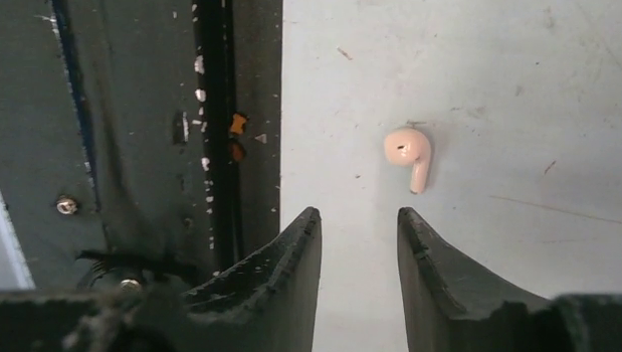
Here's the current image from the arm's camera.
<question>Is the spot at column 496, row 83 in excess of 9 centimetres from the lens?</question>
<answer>Yes</answer>
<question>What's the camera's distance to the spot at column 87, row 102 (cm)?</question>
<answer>Estimated at 20.6 centimetres.</answer>
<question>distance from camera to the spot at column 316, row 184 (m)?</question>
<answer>Close to 0.200 metres.</answer>
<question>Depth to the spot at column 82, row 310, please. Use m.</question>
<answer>I'd estimate 0.037 metres.</answer>
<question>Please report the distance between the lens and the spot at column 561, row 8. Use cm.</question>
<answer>About 13.9 centimetres from the camera.</answer>
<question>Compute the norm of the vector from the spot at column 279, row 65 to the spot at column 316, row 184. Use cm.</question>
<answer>My estimate is 5.5 centimetres.</answer>
